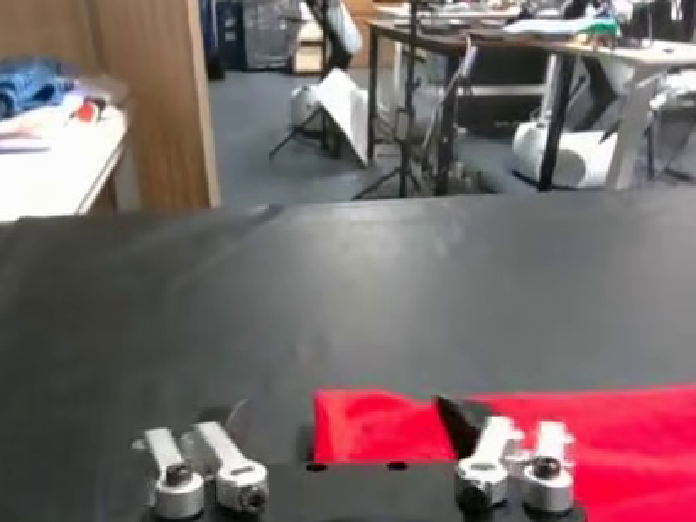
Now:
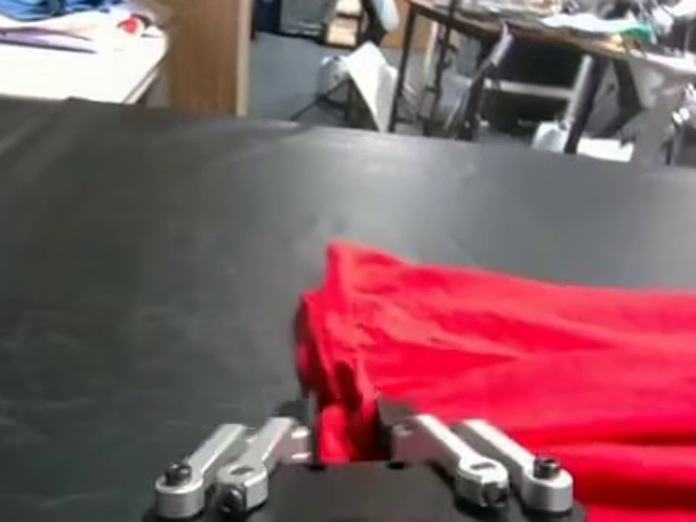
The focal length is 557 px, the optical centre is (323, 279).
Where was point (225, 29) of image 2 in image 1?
[183, 97]
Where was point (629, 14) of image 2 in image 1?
[589, 8]
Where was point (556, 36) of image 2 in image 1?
[520, 41]
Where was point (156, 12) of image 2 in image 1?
[111, 91]
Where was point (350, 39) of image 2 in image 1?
[317, 66]
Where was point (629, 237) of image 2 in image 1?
[641, 292]
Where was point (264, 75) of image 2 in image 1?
[237, 114]
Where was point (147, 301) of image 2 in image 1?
[111, 501]
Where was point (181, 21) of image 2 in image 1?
[140, 92]
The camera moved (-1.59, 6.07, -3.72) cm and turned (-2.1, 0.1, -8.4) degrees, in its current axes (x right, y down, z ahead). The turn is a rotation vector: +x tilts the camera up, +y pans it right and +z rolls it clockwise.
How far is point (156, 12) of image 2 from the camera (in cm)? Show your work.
In image 1: (111, 91)
Lens distortion: small
With the camera's turn undone = (111, 91) rotated by (2.1, -0.1, 8.4) degrees = (139, 38)
Disparity in y = 38 - 12 = 26 px
Pixels from centre = 38 - 279 = -241 px
Depth = (focal length * move down - pixels from centre * move ahead) / disparity = (557 * 6.07 - (-241) * (-3.72)) / 26 = (3380.99 - 896.52) / 26 = 2484.47 / 26 = 95.6 cm
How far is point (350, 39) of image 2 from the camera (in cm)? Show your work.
In image 1: (317, 66)
Lens distortion: small
With the camera's turn undone = (317, 66) rotated by (2.1, -0.1, 8.4) degrees = (349, 44)
Disparity in y = 44 - 39 = 5 px, too small to triangulate
Depth ~ 548.3 cm
